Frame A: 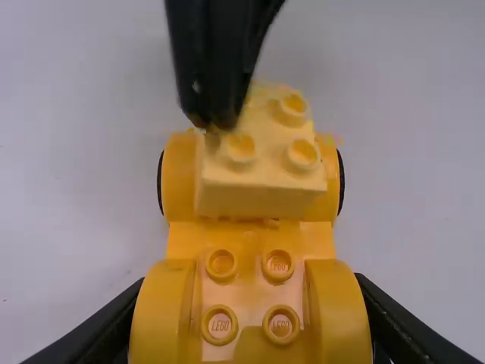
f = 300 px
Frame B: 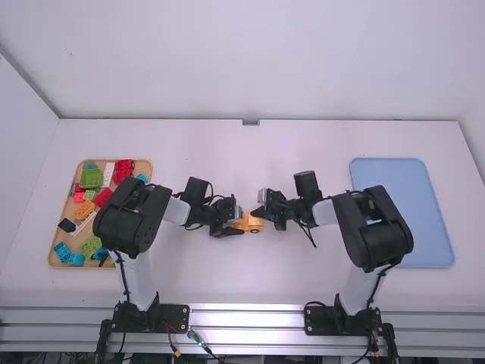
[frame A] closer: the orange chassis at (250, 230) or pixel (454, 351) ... Pixel (454, 351)
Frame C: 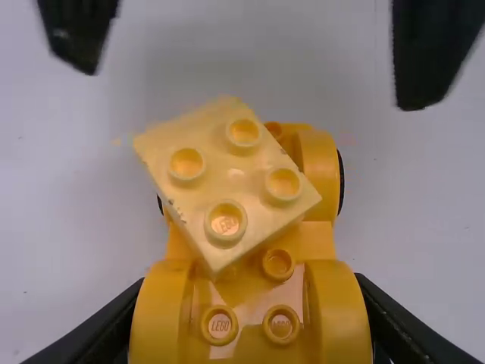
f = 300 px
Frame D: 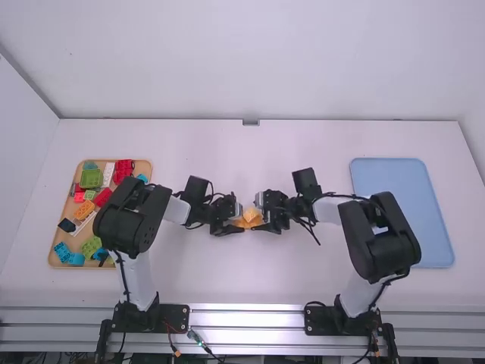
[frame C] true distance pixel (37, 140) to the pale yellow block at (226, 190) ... 11.2 cm
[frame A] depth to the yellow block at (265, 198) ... 7.8 cm
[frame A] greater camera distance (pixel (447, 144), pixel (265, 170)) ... Pixel (447, 144)
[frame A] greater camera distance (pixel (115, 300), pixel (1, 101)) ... Pixel (1, 101)
